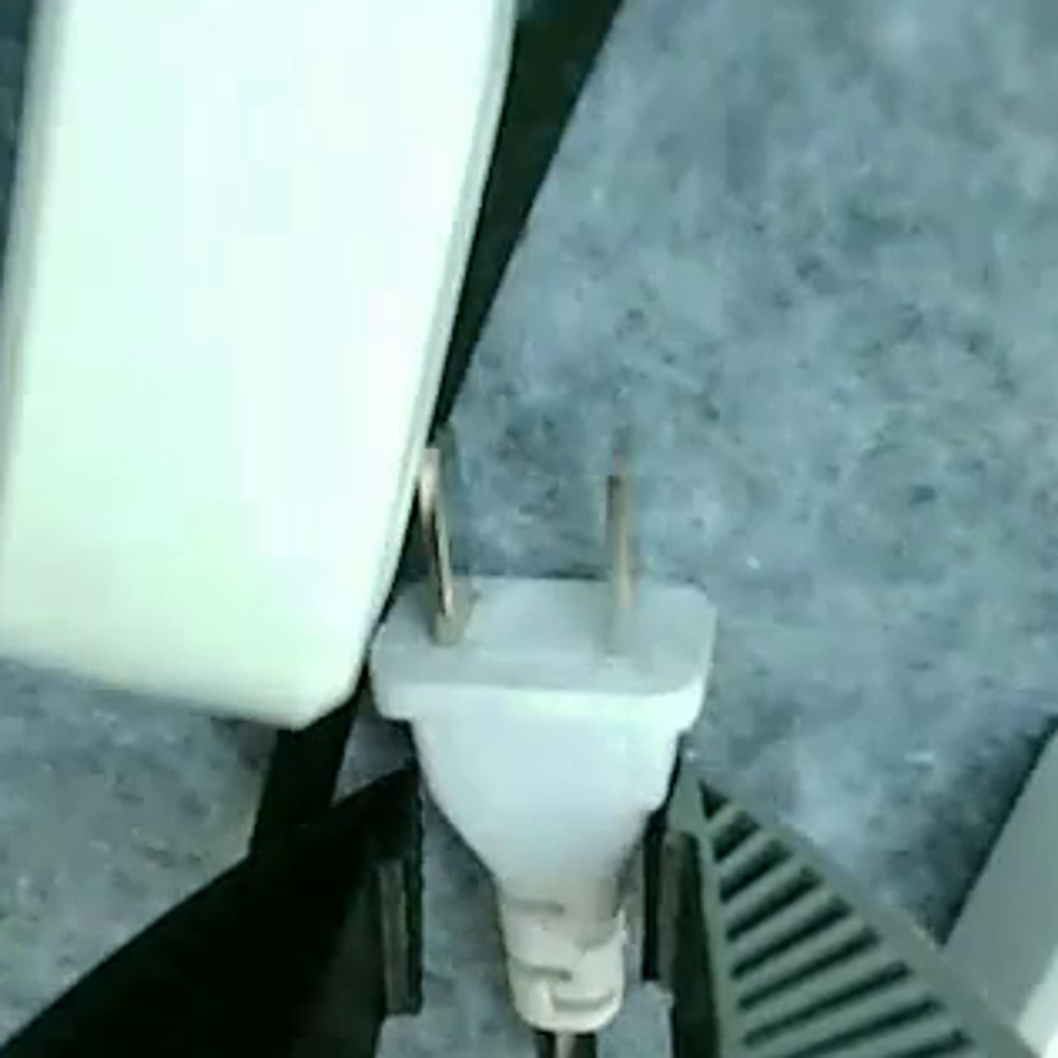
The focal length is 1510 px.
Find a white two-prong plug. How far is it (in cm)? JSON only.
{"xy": [540, 704], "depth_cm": 10.7}
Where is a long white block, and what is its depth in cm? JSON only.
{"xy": [256, 209], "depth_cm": 7.1}
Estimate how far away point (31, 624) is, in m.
0.079
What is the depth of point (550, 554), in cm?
11.3
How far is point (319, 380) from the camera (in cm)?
7.5
